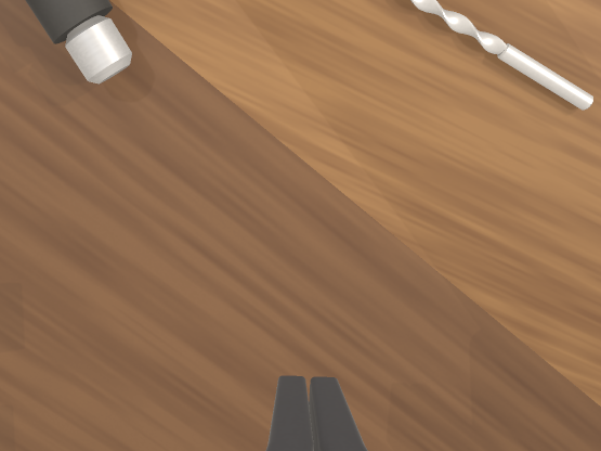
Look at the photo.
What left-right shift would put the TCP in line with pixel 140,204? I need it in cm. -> Left: 4.4 centimeters.
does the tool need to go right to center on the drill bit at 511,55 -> Yes.
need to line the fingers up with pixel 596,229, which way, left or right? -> Right.
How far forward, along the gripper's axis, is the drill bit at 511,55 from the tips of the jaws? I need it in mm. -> 78 millimeters.
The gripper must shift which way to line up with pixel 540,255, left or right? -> Right.
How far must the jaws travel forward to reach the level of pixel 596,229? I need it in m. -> 0.085 meters.
